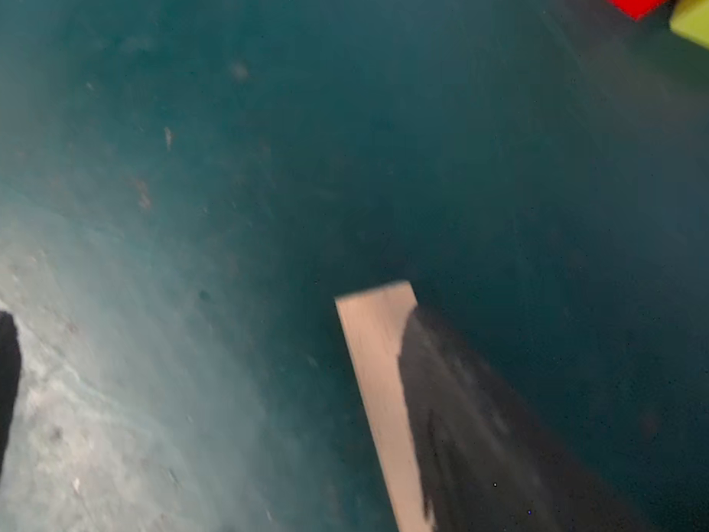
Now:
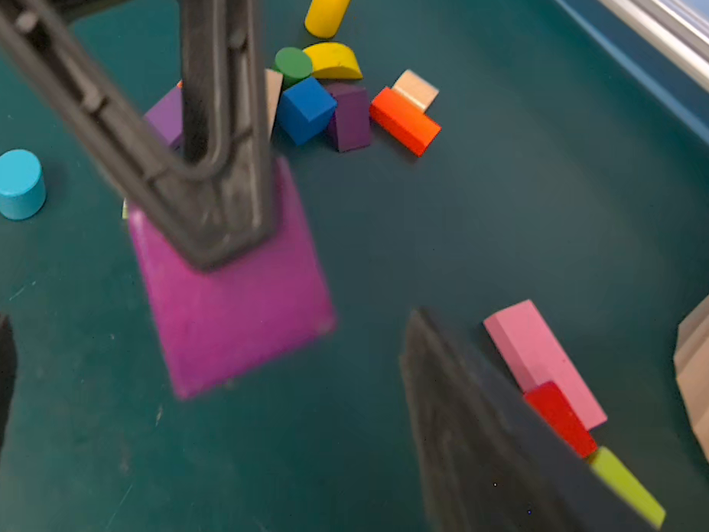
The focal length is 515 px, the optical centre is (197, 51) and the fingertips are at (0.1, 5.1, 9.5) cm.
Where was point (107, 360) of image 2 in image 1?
[90, 111]
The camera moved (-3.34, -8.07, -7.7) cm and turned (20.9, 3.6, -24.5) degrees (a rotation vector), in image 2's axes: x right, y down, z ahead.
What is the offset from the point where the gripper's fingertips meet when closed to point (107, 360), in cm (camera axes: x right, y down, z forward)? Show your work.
In image 1: (90, 111)
Lens distortion: small
With the camera's turn undone = (90, 111) rotated by (-20.9, -3.6, 24.5) degrees = (-16, 249)
Shift in x = -16 − 107 = -123 px
Pixels from centre = -16 − 197 = -213 px
Depth = (focal length × move right − pixels from centre × move ahead) ÷ shift = (515 × (-3.34) − (-213) × (-7.7)) ÷ (-123) = (-1720.1 − 1640.1) ÷ (-123) = -3360.2 ÷ (-123) = 27.3 cm
Right of the camera ≈ -4.8 cm
Down from the camera ≈ 15.3 cm
Offset = (right, down, depth) − fingertips = (-4.8, 15.3, 27.3) − (0.1, 5.1, 9.5) = (-4.9, 10.2, 17.8) cm
Between the fingers? no
